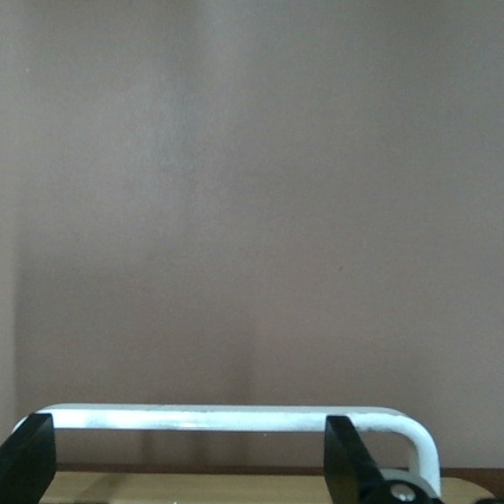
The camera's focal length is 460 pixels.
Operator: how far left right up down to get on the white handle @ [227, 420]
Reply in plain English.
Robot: Pointing the fingers straight at the white handle @ [227, 420] calls for a shift of 0.014m right and 0.004m up.
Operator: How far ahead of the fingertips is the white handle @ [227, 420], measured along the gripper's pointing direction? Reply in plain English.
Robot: Measured along the approach axis, the fingertips are short of the white handle @ [227, 420] by 0.008m.
